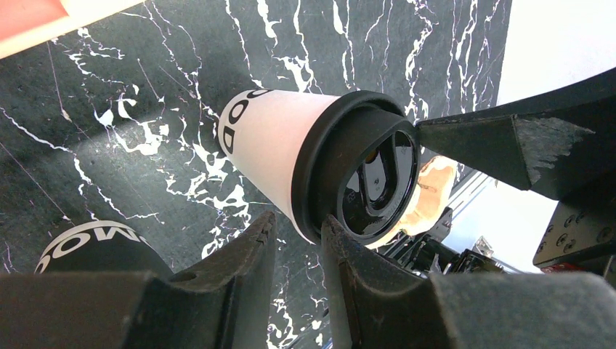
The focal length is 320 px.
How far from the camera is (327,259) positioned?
111 mm

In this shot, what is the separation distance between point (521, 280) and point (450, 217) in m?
0.608

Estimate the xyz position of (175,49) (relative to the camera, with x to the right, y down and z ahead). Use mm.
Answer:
(-80, -80, 196)

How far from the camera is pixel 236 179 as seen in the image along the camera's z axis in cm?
26.0

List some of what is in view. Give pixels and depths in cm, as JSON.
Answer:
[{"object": "white cup", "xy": [264, 137], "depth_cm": 17.7}, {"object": "black lid", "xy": [330, 150], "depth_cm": 14.3}]

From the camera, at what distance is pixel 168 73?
0.649 feet

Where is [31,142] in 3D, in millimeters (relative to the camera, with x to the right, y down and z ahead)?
(-146, -19, 167)

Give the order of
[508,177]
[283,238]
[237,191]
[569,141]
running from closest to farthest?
[569,141], [508,177], [237,191], [283,238]

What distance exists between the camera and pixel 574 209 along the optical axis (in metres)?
0.138

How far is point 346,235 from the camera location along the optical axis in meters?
0.109

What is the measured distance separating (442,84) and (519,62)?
23.0 cm

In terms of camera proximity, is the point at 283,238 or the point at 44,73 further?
the point at 283,238

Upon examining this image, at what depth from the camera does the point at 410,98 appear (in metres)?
0.377

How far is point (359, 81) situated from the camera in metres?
0.311

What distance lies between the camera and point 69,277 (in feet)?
0.108

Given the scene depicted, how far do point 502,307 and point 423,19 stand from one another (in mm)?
376

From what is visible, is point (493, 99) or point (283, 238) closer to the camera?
point (283, 238)

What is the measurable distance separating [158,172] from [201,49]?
8.8 centimetres
